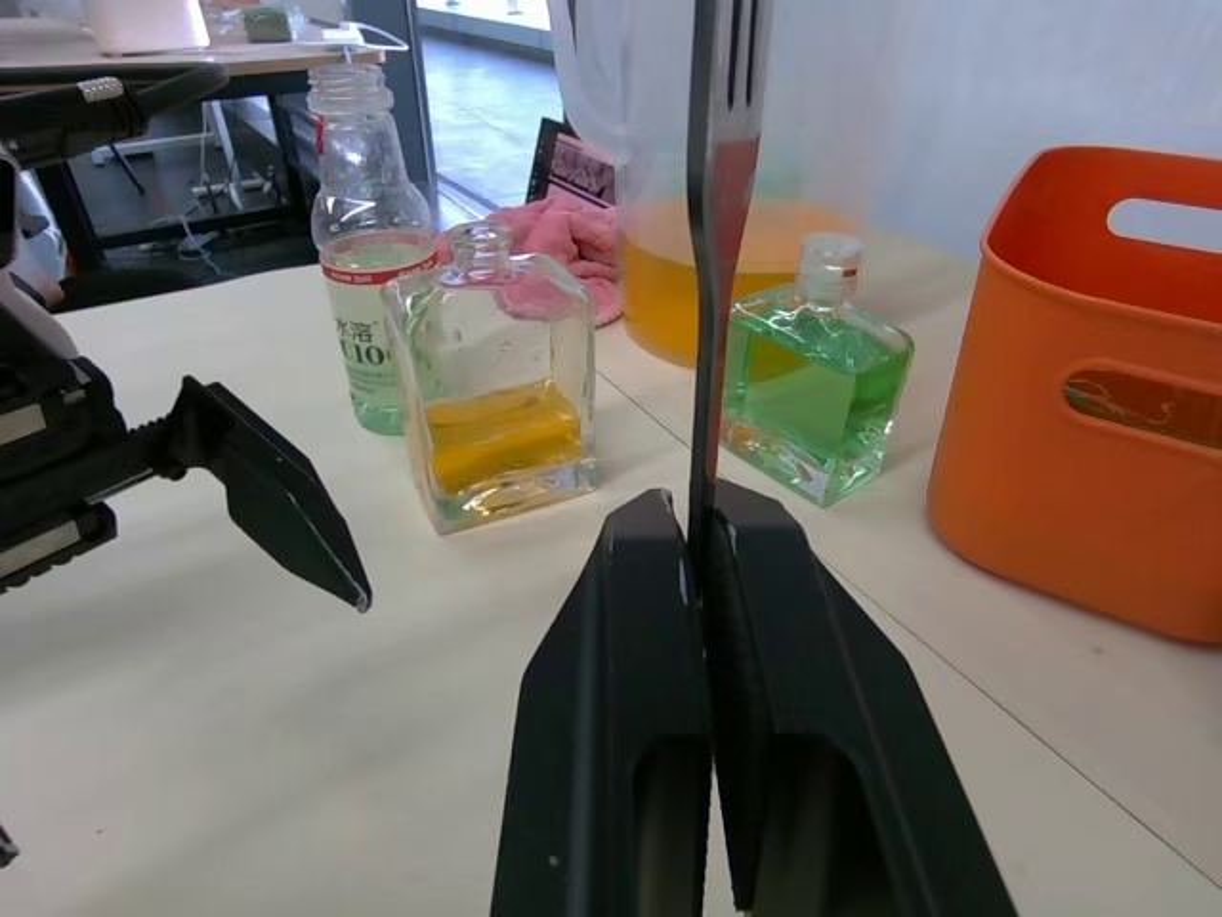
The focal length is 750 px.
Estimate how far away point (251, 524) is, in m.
0.184
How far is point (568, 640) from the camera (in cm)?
7.0
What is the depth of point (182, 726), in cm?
27.6
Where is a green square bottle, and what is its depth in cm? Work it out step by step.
Position in the image: (816, 367)
Opposite edges: (780, 480), (849, 237)
Apparent size = sqrt((849 - 780)^2 + (480 - 237)^2) = 253 px
Real size: about 12.9 cm
Depth = focal length * real size / apparent size = 750 * 12.9 / 253 = 38.2 cm
